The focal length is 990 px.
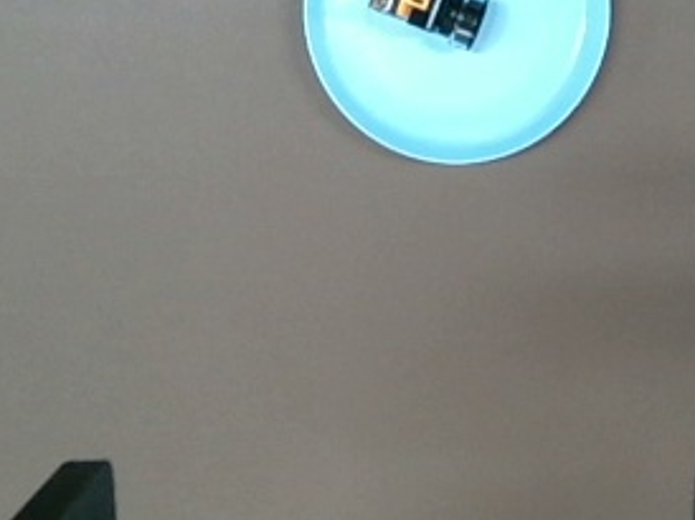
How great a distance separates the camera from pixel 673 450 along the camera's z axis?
25.40 inches

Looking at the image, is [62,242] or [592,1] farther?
[62,242]

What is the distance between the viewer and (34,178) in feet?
2.129

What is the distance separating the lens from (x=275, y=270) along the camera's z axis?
646mm

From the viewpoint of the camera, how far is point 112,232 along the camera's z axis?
65.1 centimetres

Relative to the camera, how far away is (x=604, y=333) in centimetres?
63.3

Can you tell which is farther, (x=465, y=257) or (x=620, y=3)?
(x=465, y=257)

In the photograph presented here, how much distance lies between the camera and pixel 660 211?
0.611 meters

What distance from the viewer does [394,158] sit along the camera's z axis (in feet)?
2.041

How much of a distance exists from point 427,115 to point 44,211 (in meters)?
0.252

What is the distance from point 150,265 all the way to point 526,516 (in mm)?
296

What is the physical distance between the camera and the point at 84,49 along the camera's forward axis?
0.627m

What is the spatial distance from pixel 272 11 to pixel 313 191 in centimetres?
11.6

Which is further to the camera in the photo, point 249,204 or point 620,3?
point 249,204

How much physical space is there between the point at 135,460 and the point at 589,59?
39.3 centimetres

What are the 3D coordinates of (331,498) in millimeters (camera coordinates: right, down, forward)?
(-9, 155, 676)

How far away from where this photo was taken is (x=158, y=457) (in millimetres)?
682

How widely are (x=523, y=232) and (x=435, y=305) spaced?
7.4 centimetres

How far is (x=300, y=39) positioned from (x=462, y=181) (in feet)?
0.445

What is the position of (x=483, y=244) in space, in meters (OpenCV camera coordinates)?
(0.087, -0.010, 0.628)

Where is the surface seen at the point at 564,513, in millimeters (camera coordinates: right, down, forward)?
(145, 167, 662)
